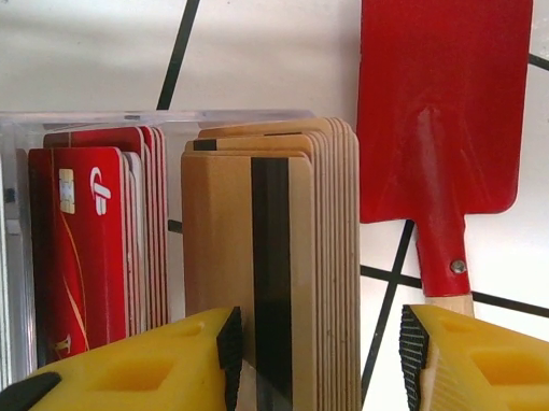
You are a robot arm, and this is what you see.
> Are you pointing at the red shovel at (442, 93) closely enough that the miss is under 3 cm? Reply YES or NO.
NO.
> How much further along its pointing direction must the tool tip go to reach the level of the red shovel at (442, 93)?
About 8.3 cm.
